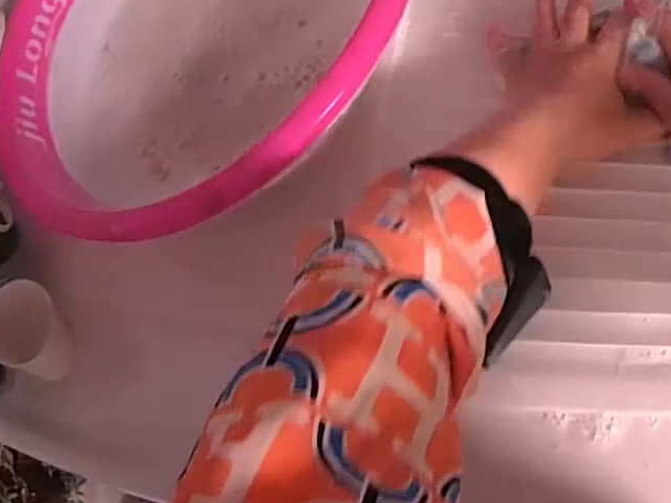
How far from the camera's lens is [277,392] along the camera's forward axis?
211 mm

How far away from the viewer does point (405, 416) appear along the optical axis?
8.73 inches

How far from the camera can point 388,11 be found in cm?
34.3

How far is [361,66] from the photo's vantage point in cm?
34.0

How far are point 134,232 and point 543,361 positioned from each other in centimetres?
25.9

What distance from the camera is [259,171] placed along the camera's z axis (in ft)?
1.11

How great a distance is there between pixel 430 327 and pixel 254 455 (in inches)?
3.49

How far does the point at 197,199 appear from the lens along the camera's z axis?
0.34 meters

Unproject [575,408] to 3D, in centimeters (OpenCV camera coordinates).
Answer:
(14.2, 9.9, 36.4)

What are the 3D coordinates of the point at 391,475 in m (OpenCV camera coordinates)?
(0.015, 0.075, 0.208)

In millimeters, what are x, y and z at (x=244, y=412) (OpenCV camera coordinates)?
(-33, 53, 211)

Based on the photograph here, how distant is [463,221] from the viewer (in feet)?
0.88

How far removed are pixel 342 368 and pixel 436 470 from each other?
51 millimetres

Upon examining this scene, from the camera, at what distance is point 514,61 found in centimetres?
42.1

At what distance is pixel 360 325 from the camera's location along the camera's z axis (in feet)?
0.74
